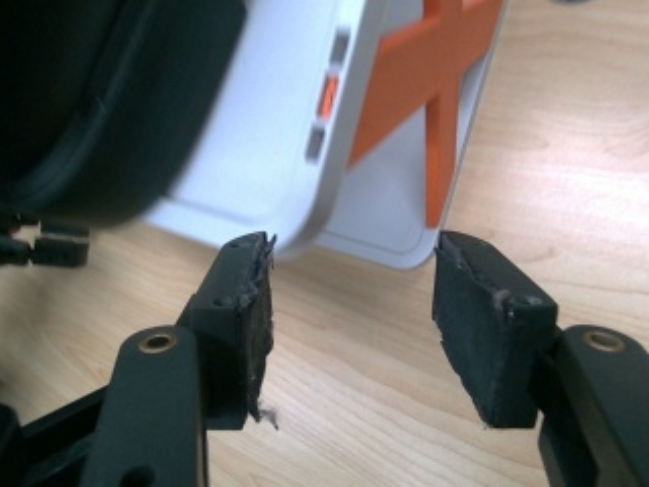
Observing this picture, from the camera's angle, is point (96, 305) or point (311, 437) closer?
point (311, 437)

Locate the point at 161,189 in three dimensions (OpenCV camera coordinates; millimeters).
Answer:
(-54, -18, 144)

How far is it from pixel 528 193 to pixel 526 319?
210mm

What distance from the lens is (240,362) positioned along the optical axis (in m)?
0.073

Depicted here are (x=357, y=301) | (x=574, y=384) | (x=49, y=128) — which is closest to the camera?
(x=574, y=384)

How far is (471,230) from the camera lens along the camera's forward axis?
0.883ft

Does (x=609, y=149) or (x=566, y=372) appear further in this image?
(x=609, y=149)

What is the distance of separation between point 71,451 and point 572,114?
27.6 centimetres

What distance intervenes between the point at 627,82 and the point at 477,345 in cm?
23.2

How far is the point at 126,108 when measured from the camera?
121mm

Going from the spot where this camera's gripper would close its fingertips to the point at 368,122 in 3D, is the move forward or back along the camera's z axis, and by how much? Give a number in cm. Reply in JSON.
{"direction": "forward", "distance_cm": 3.7}

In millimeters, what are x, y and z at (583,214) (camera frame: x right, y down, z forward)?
(142, -16, 243)

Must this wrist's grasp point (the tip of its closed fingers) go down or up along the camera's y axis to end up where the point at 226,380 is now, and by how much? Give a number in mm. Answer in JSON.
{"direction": "down", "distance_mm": 17}

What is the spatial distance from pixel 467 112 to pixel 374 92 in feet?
0.468

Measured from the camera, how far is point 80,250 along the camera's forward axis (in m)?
0.364

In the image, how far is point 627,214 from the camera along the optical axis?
0.767 feet

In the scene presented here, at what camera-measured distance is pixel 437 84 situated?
0.606ft

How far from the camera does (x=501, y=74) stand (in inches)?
10.48

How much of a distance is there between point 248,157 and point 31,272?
0.451 m

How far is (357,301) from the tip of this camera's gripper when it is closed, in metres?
0.189

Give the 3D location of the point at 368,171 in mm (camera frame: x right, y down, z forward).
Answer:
(29, -47, 290)

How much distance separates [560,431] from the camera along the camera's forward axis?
0.227ft

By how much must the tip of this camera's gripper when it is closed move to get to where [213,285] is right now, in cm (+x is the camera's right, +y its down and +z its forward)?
(-2.6, 0.1, -3.6)

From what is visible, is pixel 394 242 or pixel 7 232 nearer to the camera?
pixel 394 242

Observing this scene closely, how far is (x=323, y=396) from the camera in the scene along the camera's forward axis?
306 mm

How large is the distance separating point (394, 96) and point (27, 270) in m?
0.479

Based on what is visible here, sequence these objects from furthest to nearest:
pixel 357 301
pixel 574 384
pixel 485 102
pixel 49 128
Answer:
pixel 357 301
pixel 485 102
pixel 49 128
pixel 574 384
